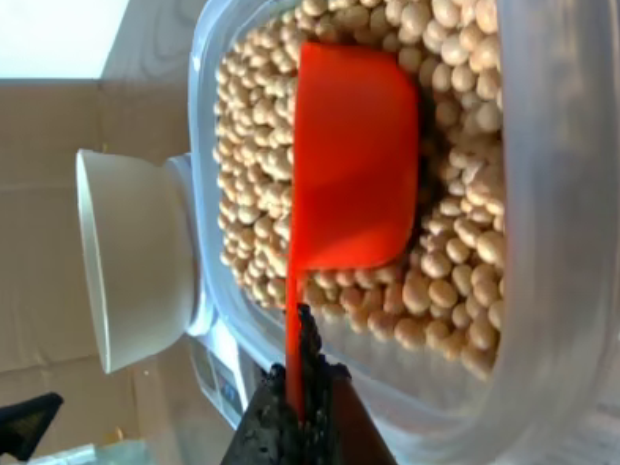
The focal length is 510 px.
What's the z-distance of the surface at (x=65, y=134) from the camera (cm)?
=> 106.8 centimetres
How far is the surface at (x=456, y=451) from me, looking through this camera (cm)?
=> 9.1 centimetres
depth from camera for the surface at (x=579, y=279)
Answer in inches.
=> 2.6 inches
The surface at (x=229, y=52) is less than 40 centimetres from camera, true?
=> Yes
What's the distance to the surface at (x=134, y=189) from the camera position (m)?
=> 0.338 metres
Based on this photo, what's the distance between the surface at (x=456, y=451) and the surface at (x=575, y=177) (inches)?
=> 2.1 inches
